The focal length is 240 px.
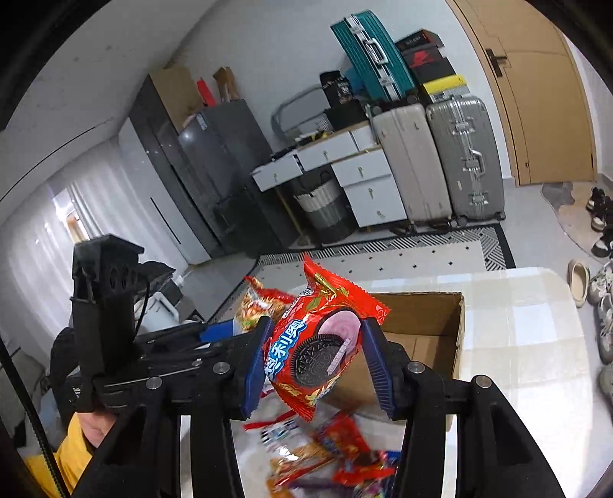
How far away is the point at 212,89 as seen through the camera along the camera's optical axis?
6.258 ft

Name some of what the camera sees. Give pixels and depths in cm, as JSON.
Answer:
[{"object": "box", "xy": [433, 333], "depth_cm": 36.7}, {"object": "red cookie packet", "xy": [320, 345], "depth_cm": 11.5}]

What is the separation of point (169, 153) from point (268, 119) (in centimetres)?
134.0

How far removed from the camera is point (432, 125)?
113.1 centimetres

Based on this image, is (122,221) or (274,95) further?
(122,221)

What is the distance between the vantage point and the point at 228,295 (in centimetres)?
226.9

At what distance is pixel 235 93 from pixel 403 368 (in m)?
2.78

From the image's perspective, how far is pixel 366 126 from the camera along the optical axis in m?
1.37

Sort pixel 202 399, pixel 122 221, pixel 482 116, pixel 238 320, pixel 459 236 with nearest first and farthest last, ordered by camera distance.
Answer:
pixel 202 399
pixel 238 320
pixel 482 116
pixel 459 236
pixel 122 221

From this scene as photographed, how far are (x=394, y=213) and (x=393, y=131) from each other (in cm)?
64.6

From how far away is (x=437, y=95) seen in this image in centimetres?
109.1

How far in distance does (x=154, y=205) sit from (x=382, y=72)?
3.52 meters

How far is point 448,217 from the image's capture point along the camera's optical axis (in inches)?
58.46

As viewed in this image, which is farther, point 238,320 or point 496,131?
point 496,131

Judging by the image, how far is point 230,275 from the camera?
8.755 ft

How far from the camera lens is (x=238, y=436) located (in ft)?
1.21

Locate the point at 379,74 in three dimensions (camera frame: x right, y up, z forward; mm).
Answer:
(401, 1235, 1106)

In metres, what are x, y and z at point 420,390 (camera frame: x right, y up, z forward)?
(0.034, -0.041, 0.064)
